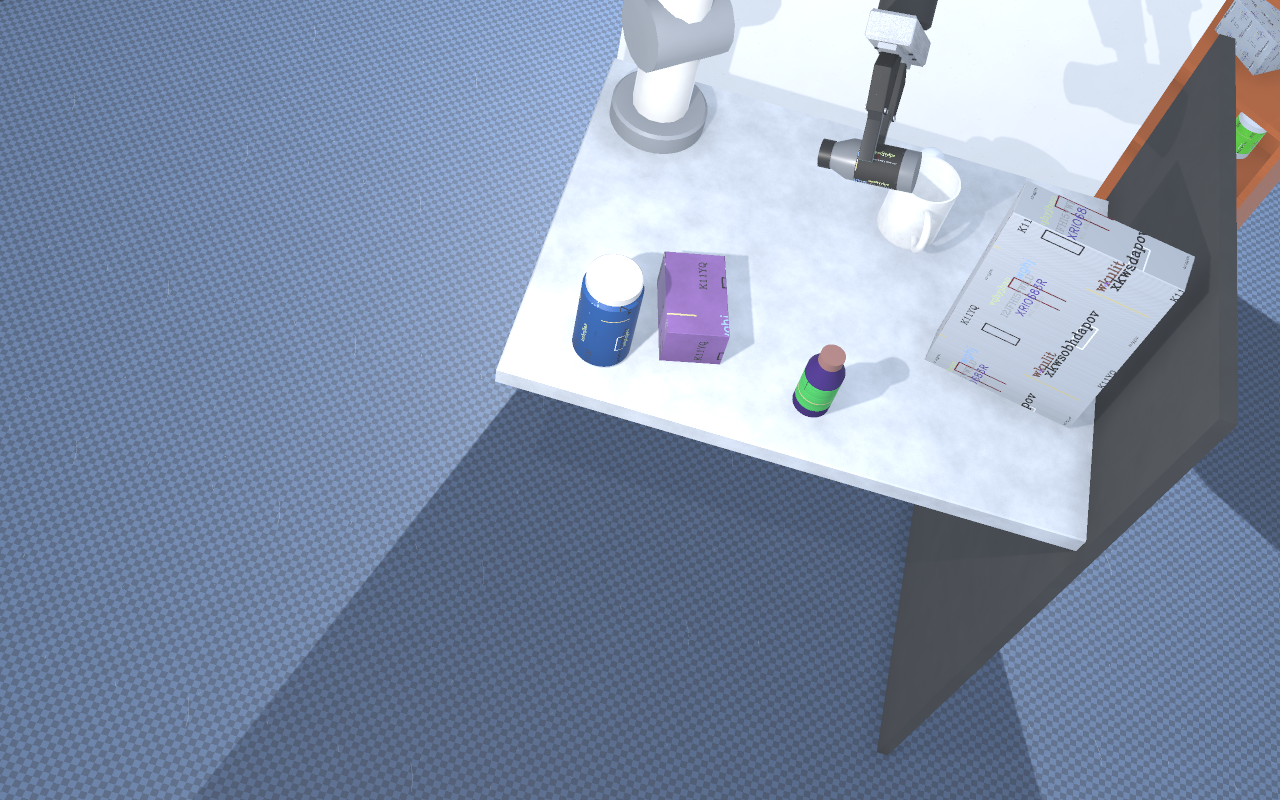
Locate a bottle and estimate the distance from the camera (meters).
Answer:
(820, 381), 1.524 meters

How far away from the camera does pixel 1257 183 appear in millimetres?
2408

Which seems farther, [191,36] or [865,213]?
[191,36]

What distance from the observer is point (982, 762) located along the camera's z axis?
2269mm

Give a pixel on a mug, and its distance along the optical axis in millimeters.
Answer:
(916, 214), 1692 millimeters

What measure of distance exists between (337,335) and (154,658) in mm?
704

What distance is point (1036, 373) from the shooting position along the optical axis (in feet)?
5.196

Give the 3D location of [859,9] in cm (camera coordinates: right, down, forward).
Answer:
(30.7, -54.7, 182.2)

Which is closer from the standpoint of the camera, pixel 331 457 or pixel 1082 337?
pixel 1082 337

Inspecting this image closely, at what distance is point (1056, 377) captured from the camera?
1573 millimetres

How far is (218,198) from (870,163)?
5.658 ft

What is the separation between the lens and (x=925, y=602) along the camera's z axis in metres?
2.217

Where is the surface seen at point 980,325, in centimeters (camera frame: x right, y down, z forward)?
(40.9, -9.0, 156.4)

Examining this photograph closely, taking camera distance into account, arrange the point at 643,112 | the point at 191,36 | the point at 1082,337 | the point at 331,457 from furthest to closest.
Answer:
the point at 191,36 → the point at 331,457 → the point at 643,112 → the point at 1082,337

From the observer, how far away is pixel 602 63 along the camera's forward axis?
3020 mm

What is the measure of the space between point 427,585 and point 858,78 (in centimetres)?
112.5

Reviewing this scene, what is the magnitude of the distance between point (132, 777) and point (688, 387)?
3.790 feet

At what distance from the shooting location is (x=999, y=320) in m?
1.543

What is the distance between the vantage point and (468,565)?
232.2cm
